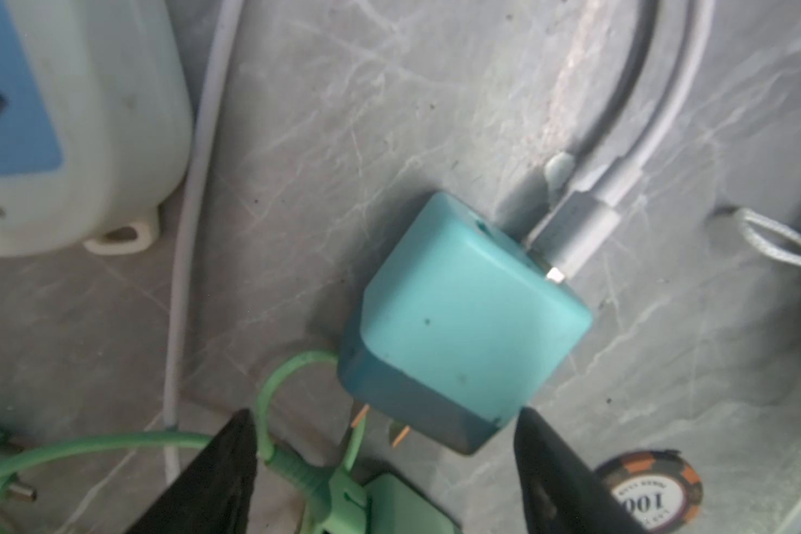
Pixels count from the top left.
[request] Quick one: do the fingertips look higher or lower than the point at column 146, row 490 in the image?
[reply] higher
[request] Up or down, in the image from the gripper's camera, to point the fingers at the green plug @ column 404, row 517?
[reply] down
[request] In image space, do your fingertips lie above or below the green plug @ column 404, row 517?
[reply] above
